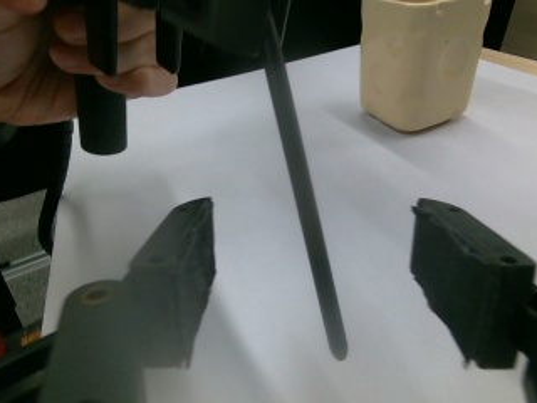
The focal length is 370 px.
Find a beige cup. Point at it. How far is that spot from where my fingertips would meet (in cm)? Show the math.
Where the fingertips would meet: pixel (310, 222), depth ≈ 11.2 cm
Beige cup: pixel (422, 37), depth ≈ 27.4 cm
Forward = object depth - fingertip depth = 27.4 - 11.2 = 16.2 cm
Right of the fingertips ≈ 9.7 cm
Down from the fingertips ≈ -13.0 cm
Distance = sqrt(forward^2 + right^2 + down^2) = sqrt(16.2^2 + 9.7^2 + (-13.0)^2) = 22.9 cm
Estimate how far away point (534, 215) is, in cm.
23.0
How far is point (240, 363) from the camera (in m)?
0.17
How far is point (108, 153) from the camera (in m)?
0.20
